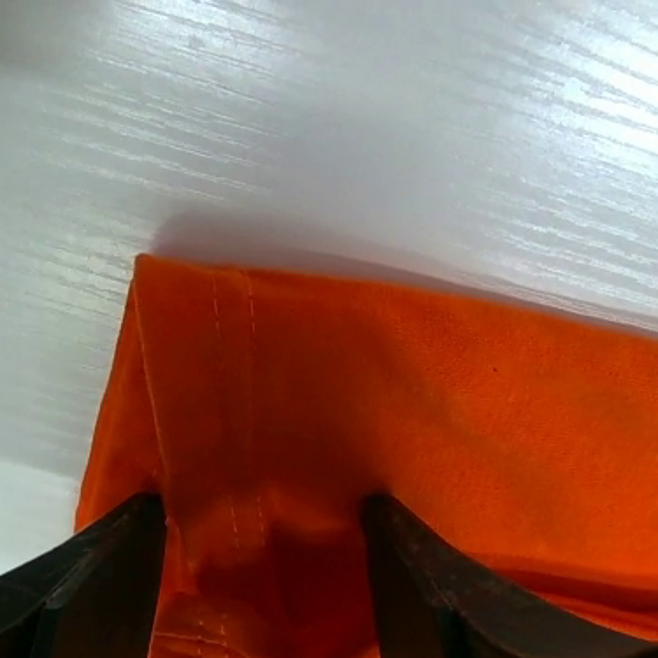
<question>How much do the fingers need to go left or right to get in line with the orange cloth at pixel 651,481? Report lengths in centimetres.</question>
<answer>Right 7.8 centimetres.</answer>
